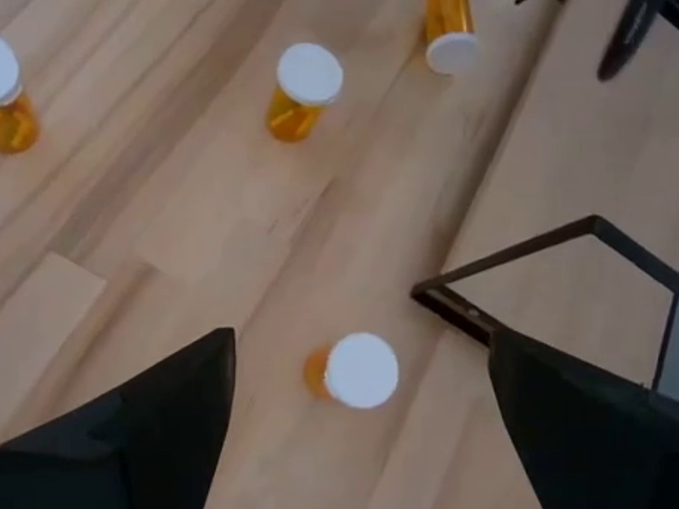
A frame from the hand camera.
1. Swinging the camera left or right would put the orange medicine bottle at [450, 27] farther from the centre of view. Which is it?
left
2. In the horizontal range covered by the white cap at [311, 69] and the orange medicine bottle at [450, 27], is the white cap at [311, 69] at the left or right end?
left
